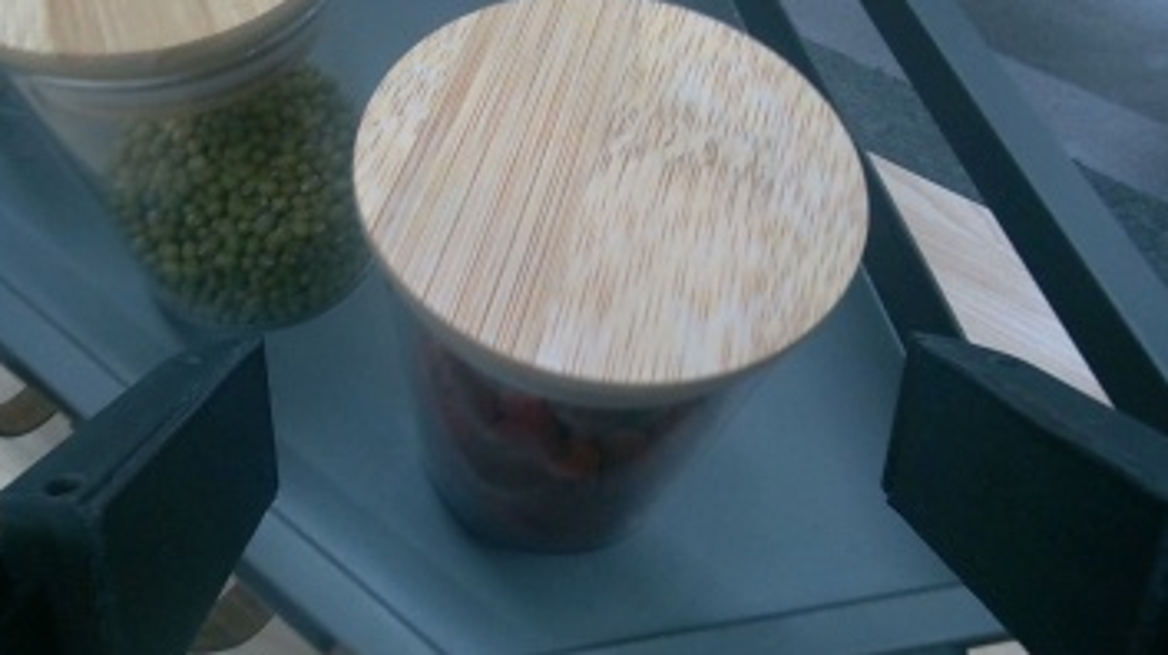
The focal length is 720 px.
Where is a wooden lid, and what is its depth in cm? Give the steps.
Pixel: (610, 176)
Edges: (359, 198), (865, 198)
Span in the image = 865 - 359 = 506 px
Physical span ≈ 6.5 cm
Distance from the camera = focal length × physical span / span in the image = 720 × 6.5 / 506 = 9.2 cm
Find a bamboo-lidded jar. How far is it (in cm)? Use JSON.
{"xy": [140, 18], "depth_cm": 10.8}
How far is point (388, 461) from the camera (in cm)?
15.9
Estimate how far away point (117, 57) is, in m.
0.105
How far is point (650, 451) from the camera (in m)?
0.101
